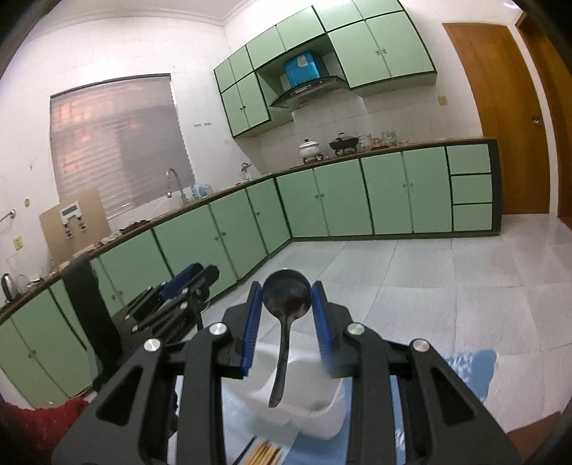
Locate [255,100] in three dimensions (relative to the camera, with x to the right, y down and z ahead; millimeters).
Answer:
(-347, -1477, 2082)

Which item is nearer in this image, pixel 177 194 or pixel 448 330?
pixel 448 330

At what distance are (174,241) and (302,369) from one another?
144.6 centimetres

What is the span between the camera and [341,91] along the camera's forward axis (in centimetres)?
194.2

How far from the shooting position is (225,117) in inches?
94.54

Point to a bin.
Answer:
(304,396)

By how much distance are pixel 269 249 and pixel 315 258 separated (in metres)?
0.497

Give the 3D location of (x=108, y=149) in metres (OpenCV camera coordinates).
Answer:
(-1.592, -0.754, 1.359)

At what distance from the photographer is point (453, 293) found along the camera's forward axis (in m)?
0.949

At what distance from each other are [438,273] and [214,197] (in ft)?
5.701

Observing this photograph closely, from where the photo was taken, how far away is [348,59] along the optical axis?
137.7cm

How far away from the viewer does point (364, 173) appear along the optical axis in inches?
67.32

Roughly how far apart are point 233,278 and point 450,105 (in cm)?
259.3

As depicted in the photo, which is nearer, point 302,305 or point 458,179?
point 302,305

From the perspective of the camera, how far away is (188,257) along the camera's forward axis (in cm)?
149.7

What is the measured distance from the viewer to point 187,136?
202.7 centimetres

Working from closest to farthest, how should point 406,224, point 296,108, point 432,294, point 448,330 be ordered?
point 448,330, point 432,294, point 406,224, point 296,108

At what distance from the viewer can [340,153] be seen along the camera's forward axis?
2.050 metres
